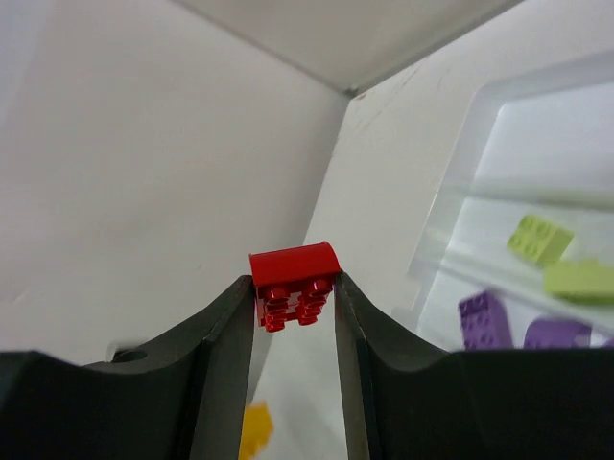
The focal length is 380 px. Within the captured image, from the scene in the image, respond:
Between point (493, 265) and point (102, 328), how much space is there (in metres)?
0.663

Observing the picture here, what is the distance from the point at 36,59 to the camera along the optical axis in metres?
0.619

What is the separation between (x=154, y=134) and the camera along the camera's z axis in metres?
0.696

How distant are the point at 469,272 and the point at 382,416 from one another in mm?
323

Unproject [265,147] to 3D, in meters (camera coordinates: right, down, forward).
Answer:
(-0.089, -0.175, 0.775)

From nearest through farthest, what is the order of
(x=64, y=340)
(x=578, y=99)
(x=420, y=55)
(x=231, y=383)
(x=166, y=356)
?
1. (x=166, y=356)
2. (x=231, y=383)
3. (x=578, y=99)
4. (x=420, y=55)
5. (x=64, y=340)

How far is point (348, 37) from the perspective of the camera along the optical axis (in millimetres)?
607

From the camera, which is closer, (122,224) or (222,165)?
(122,224)

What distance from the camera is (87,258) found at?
2.197ft

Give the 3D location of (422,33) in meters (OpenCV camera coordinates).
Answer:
(0.163, -0.286, 0.538)

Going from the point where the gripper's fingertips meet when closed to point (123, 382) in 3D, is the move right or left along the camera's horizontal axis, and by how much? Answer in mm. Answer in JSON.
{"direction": "left", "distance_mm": 16}

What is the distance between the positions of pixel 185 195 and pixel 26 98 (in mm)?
295

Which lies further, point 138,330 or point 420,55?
point 138,330

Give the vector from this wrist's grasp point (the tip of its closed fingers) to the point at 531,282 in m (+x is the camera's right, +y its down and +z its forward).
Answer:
(0.177, 0.019, 0.142)

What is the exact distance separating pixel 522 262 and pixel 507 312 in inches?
1.69

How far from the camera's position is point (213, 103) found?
0.730 metres

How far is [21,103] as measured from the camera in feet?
2.022

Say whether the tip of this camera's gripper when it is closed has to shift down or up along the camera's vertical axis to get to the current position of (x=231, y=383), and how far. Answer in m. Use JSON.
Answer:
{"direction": "down", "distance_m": 0.021}

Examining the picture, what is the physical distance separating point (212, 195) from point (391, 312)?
45.0 centimetres

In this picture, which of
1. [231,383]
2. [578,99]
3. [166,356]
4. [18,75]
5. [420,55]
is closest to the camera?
[166,356]

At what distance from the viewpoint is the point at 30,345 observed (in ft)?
2.114

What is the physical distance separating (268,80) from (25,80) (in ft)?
1.364

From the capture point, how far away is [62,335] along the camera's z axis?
2.175 ft

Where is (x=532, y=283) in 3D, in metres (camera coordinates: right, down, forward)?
(0.173, 0.039, 0.290)

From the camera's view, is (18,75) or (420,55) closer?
(420,55)

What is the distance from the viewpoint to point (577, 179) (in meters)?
0.284

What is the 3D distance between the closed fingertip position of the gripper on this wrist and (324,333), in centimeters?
43.2
